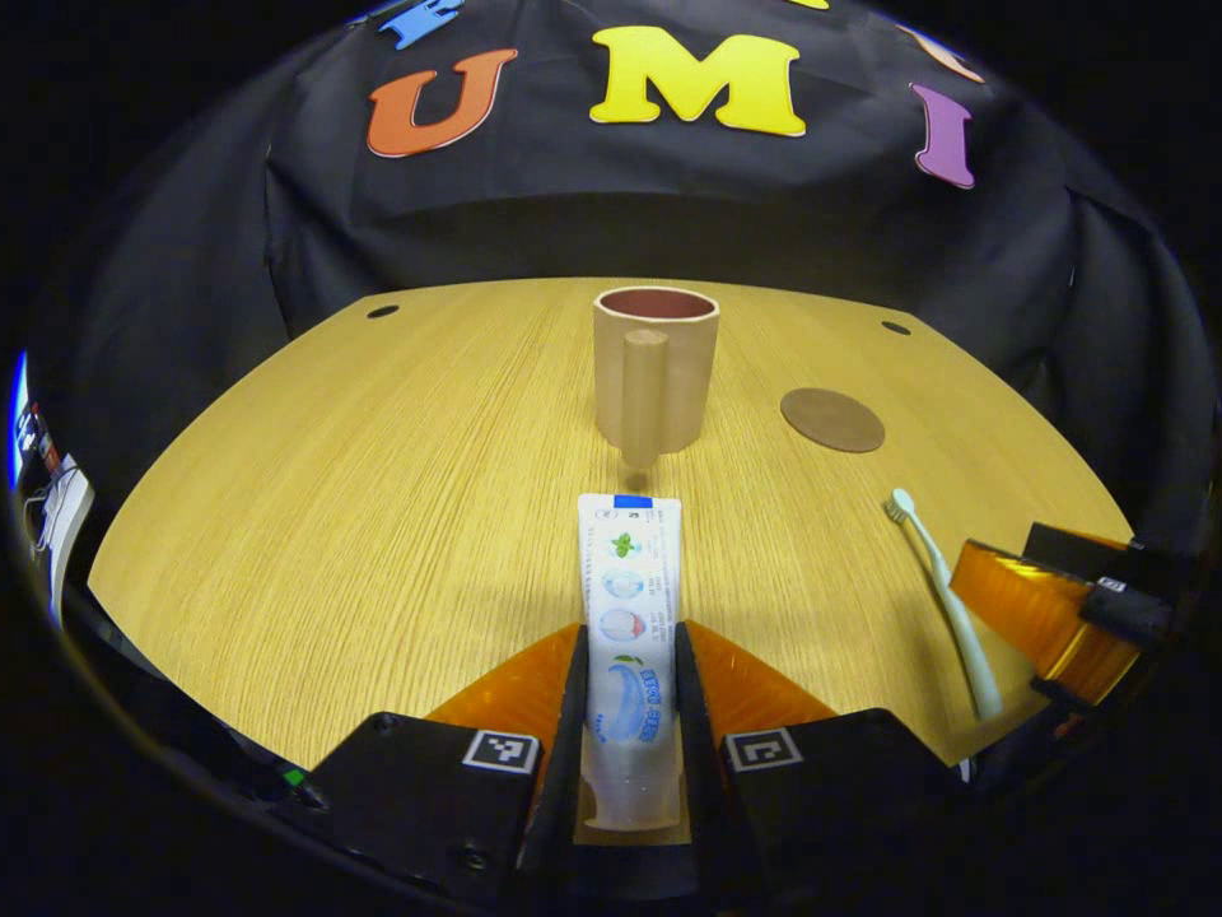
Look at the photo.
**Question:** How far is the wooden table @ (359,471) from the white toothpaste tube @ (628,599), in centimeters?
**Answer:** Roughly 20.6 cm

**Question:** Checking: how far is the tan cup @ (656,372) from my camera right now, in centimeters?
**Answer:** Roughly 17.9 cm

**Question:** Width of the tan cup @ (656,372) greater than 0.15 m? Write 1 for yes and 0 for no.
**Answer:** 0

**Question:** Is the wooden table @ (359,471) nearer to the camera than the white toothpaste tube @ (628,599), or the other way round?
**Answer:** The white toothpaste tube

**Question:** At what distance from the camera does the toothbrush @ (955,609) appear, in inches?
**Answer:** Roughly 6.0 in

